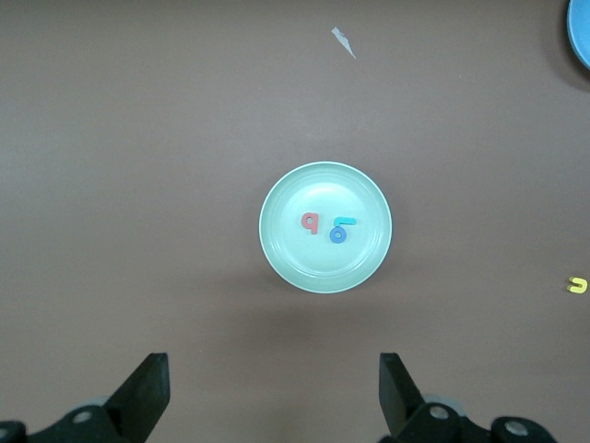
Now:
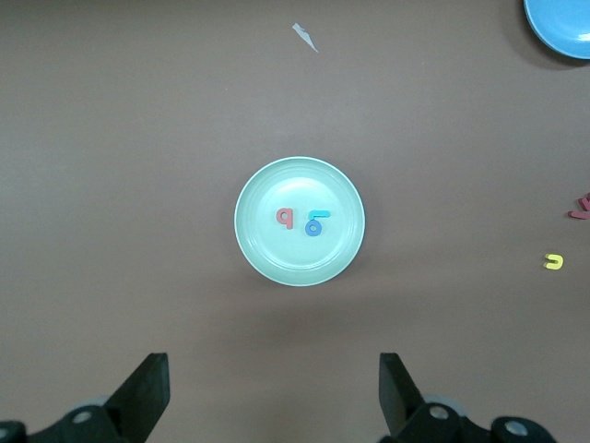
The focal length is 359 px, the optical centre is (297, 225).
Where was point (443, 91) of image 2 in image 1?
[478, 106]
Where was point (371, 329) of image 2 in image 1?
[388, 342]
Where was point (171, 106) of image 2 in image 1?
[201, 102]
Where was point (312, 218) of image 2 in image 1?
[338, 224]
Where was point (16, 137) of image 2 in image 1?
[40, 123]
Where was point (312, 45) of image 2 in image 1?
[350, 51]
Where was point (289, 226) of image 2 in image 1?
[314, 231]
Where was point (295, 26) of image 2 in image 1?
[334, 30]
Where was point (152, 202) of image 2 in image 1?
[175, 198]
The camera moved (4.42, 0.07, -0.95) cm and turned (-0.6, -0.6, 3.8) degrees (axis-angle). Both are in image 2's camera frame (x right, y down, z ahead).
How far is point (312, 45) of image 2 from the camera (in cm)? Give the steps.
In image 1: (350, 51)
Lens distortion: small
Without the rotation = (350, 51) rotated by (0.6, 0.6, -3.8) degrees = (342, 43)
Parallax in x = 342 - 312 = 30 px
Pixels from centre = 342 - 297 = 45 px
Depth = (focal length * move right - pixels from centre * move ahead) / parallax = (359 * 4.42 - 45 * (-0.95)) / 30 = (1586.78 - (-42.75)) / 30 = 1629.53 / 30 = 54.3 cm
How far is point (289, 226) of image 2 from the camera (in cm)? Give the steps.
In image 1: (314, 231)
Lens distortion: small
Without the rotation = (314, 231) rotated by (0.6, 0.6, -3.8) degrees = (318, 226)
Parallax in x = 318 - 289 = 29 px
Pixels from centre = 318 - 297 = 21 px
Depth = (focal length * move right - pixels from centre * move ahead) / parallax = (359 * 4.42 - 21 * (-0.95)) / 29 = (1586.78 - (-19.95)) / 29 = 1606.73 / 29 = 55.4 cm
